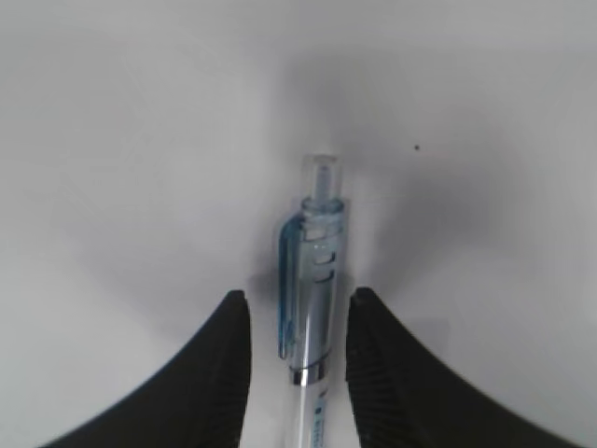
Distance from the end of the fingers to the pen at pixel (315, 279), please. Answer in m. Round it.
0.01 m.
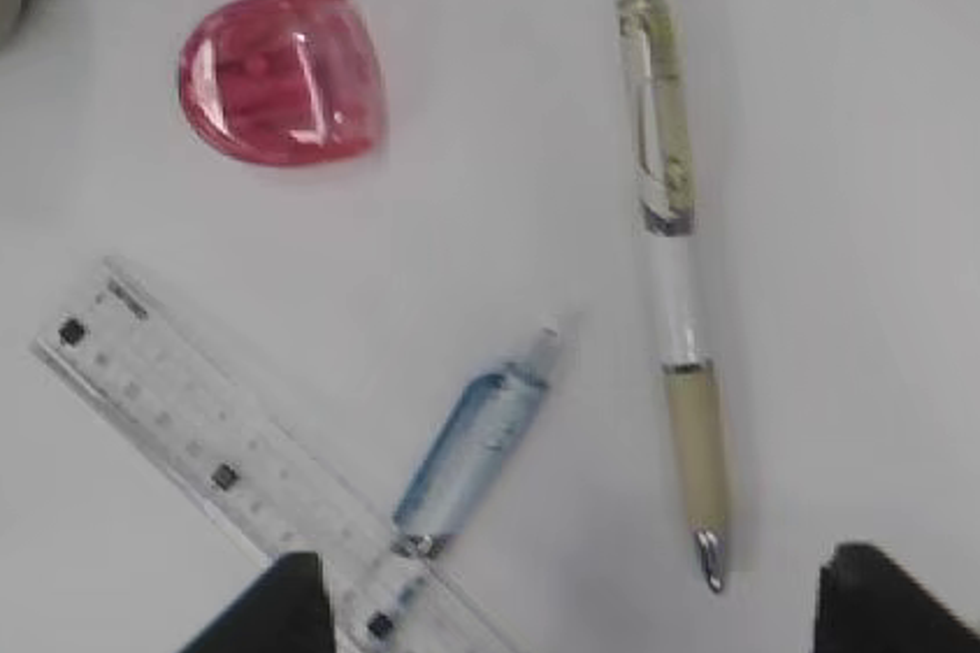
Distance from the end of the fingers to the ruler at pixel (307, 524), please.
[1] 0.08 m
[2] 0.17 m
[2]
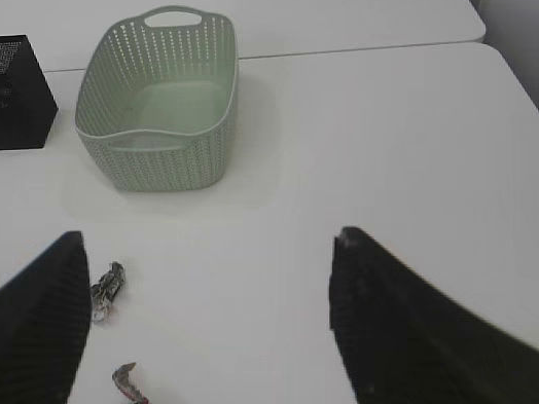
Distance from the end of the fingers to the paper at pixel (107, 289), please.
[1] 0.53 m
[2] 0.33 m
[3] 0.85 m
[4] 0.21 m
[2]
